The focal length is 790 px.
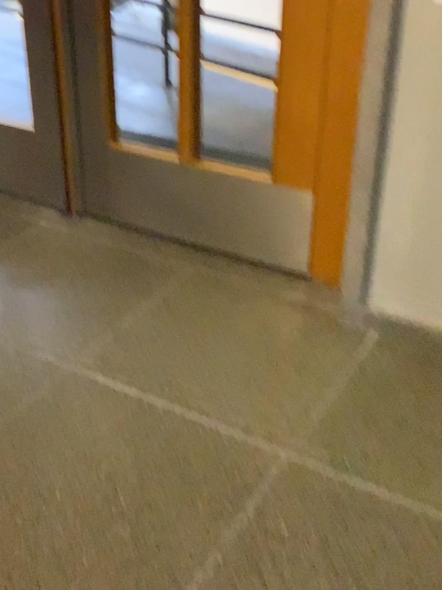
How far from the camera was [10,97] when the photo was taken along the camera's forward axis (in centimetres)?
423

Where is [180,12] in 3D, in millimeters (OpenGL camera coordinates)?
(-130, 912, -2477)

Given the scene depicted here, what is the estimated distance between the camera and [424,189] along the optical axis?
2195 millimetres

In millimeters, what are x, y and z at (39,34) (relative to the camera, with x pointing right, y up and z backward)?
(-665, 954, -2803)

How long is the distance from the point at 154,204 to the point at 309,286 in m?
0.68

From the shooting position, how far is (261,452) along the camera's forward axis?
1.96 meters

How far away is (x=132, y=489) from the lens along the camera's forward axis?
6.06 feet

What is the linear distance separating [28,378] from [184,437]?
493 mm

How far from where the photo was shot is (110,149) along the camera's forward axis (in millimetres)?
2905

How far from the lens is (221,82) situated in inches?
162

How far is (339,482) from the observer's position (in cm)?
189

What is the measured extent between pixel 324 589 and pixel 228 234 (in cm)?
142

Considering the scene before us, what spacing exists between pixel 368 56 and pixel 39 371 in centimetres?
126

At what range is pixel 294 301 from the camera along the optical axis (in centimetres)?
255

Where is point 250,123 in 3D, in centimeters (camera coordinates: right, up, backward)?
(15, 88, -401)

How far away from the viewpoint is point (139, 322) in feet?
7.93

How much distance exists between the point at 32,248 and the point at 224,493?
4.44ft
